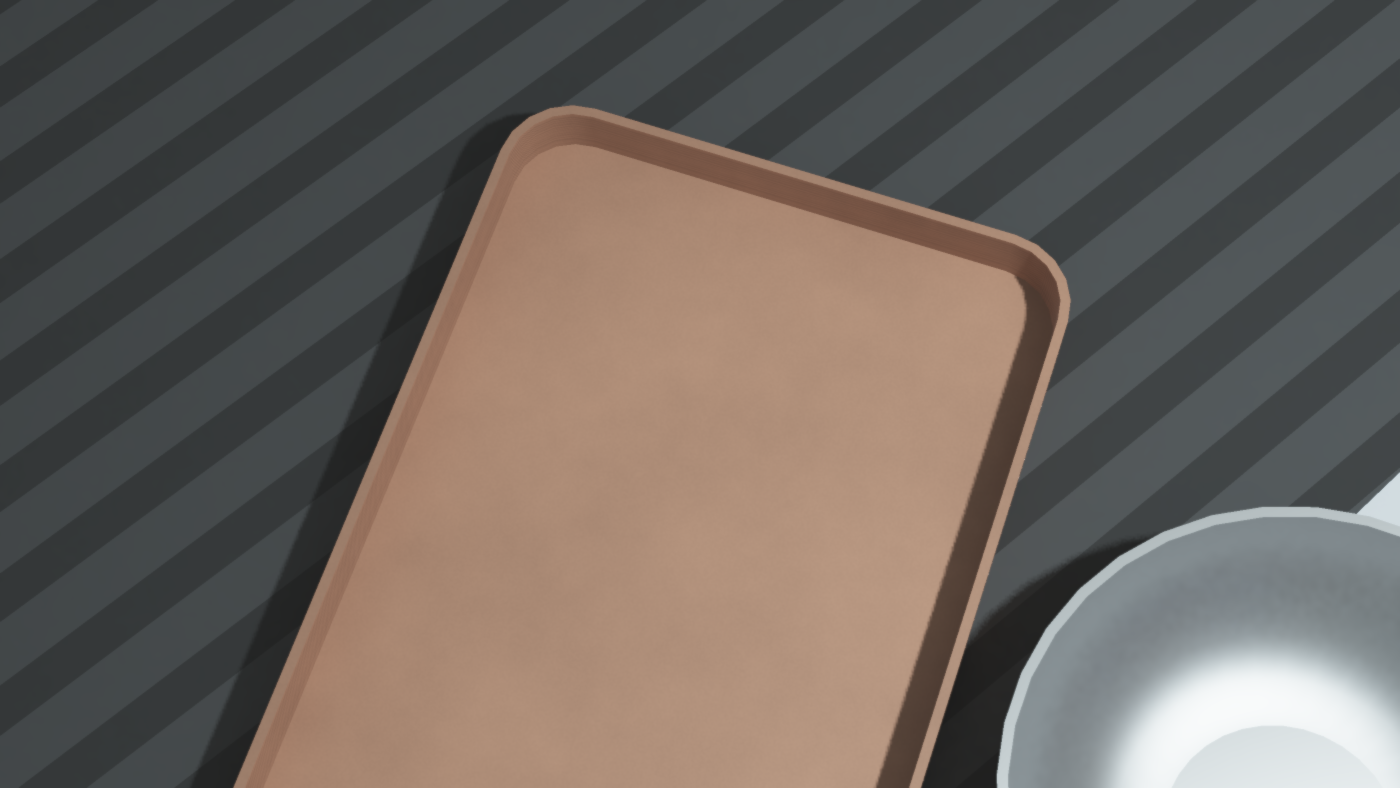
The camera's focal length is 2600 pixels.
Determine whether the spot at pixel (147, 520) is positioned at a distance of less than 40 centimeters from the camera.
no
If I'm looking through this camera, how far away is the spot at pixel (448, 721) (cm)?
77
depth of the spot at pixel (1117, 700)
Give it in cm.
76
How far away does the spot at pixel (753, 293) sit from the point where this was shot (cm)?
82
